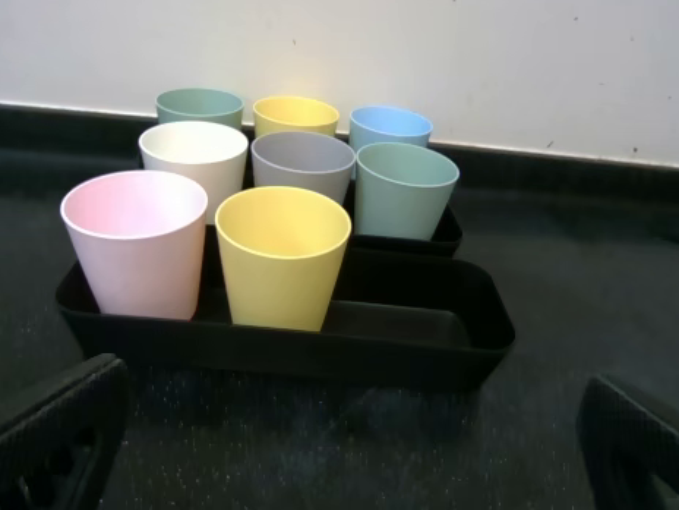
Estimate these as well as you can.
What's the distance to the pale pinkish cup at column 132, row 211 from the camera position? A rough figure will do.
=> 29 centimeters
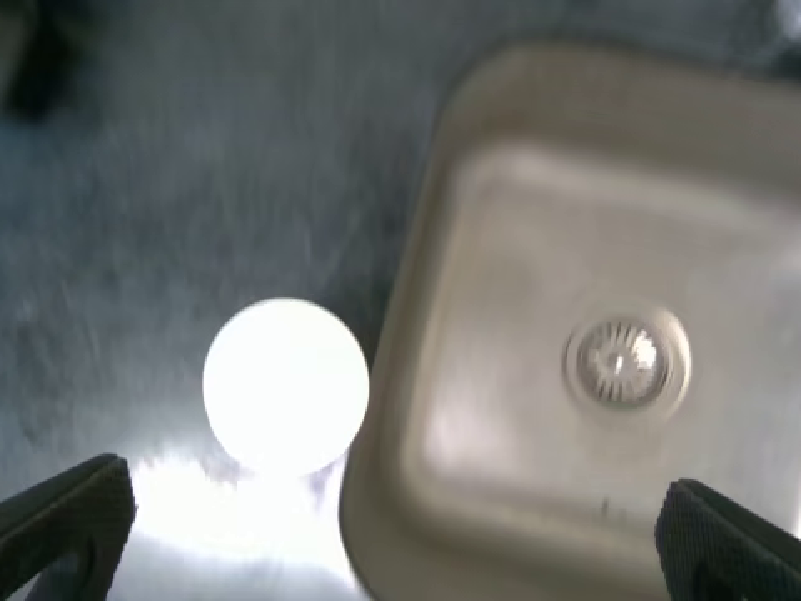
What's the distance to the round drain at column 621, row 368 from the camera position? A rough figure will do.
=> 32 centimeters
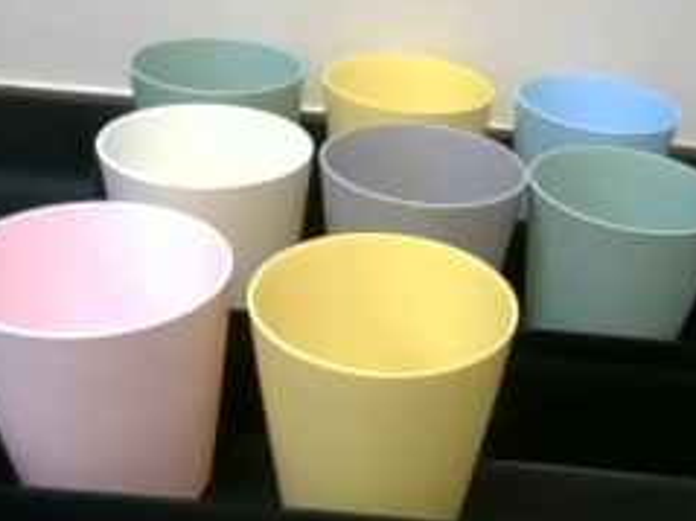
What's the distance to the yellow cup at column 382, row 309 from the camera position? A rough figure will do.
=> 29 centimeters
